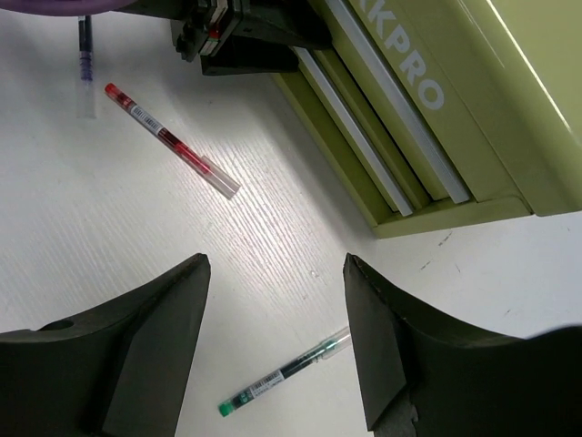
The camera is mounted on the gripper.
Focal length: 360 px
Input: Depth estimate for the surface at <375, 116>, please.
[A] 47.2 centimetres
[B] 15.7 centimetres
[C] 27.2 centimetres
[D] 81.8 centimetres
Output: C
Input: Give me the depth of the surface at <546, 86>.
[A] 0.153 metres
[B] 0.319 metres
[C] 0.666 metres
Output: A
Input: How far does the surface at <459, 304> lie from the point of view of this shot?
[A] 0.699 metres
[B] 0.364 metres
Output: B
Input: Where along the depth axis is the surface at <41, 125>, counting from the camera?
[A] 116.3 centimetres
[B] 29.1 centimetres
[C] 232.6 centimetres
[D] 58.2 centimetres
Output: B
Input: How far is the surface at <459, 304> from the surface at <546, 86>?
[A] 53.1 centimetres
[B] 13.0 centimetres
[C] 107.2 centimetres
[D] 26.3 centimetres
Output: D
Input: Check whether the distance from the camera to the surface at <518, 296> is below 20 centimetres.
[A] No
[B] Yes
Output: A
